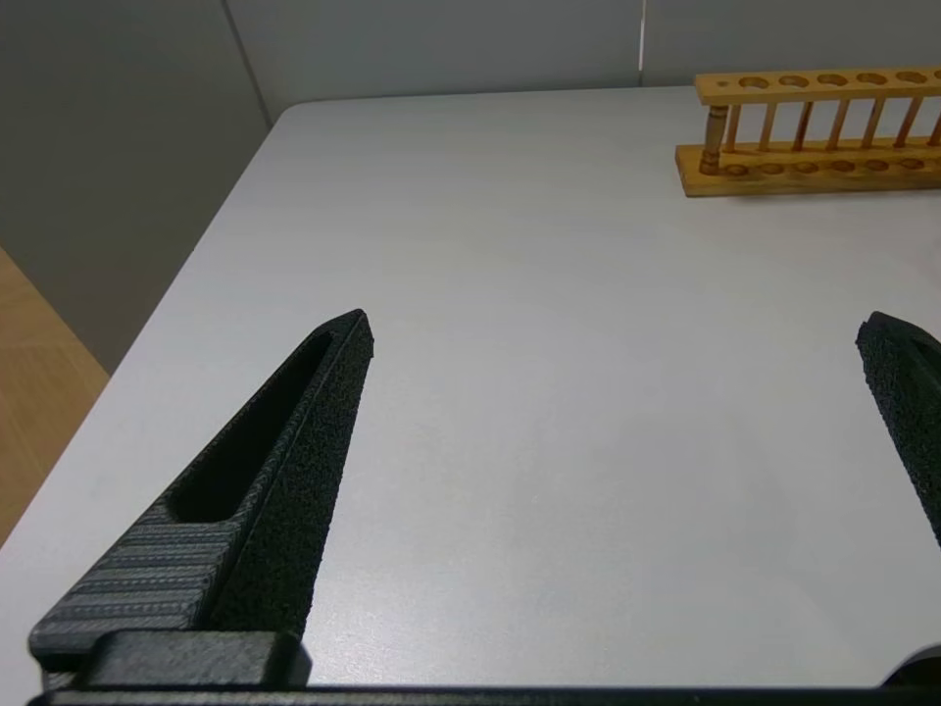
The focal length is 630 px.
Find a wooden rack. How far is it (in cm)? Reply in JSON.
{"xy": [868, 163], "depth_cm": 43.8}
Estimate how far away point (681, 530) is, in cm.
26.5
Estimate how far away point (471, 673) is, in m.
0.226
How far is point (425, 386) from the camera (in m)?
0.325
